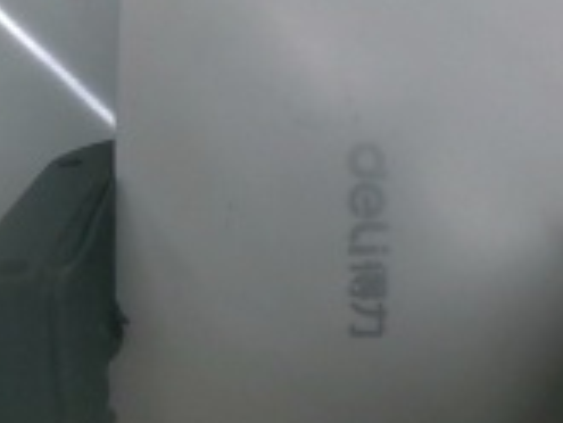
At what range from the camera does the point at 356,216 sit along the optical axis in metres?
0.086

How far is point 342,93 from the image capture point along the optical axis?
0.281 ft

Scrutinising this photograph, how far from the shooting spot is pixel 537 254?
86mm

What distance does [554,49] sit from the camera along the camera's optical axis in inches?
3.37

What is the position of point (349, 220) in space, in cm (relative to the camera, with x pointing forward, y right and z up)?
(8.6, 0.8, -0.1)

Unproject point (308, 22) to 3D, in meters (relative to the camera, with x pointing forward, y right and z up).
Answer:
(0.086, 0.003, 0.022)

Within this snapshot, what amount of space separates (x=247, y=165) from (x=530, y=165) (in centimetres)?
3.3

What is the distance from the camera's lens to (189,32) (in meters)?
0.086

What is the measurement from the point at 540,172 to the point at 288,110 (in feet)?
0.099

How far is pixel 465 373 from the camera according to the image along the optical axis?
87 mm

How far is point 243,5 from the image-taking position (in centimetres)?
8.6

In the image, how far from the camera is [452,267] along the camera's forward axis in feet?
0.283

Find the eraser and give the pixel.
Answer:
(366, 162)
